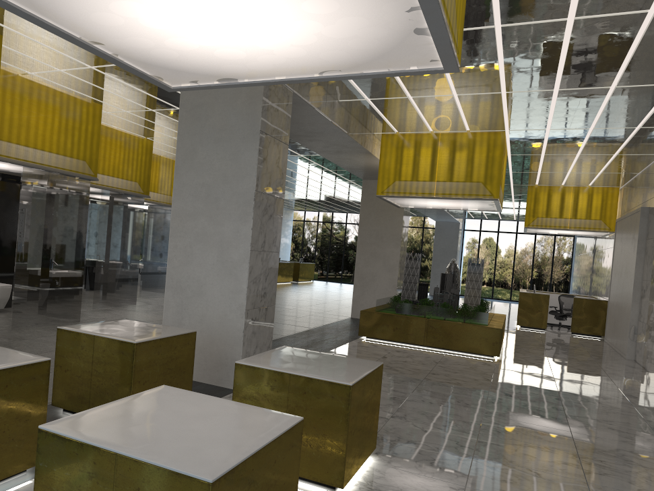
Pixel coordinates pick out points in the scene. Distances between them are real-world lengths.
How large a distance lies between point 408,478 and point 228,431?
11.5ft

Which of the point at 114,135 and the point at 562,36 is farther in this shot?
the point at 114,135

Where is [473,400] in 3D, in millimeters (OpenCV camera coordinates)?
(2547, 2795, 11240)

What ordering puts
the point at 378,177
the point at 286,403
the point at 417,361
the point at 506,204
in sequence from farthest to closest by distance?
the point at 506,204, the point at 378,177, the point at 417,361, the point at 286,403

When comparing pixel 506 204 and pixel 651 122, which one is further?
pixel 506 204

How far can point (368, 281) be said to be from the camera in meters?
23.1

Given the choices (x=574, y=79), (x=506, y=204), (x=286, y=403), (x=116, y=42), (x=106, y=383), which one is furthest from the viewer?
(x=506, y=204)

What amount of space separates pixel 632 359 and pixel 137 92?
16342mm

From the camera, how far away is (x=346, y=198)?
37182 millimetres

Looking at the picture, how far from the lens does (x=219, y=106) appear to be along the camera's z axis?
9834 mm

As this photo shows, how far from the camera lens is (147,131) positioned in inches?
708

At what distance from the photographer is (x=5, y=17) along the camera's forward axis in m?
8.70

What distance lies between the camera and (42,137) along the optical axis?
12558mm

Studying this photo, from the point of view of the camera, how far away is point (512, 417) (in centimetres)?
1031

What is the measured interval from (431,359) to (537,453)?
687 centimetres

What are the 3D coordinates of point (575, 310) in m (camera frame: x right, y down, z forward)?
(9.50, 2.59, 25.66)

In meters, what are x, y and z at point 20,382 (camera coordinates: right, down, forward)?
(-2.81, 1.28, 4.85)

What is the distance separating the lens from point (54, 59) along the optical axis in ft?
35.4

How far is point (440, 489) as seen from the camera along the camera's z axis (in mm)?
6571

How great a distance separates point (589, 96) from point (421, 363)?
21.6 ft

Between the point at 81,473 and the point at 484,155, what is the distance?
14650 mm

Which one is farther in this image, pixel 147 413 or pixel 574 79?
pixel 574 79

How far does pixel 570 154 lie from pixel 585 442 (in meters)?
11.6
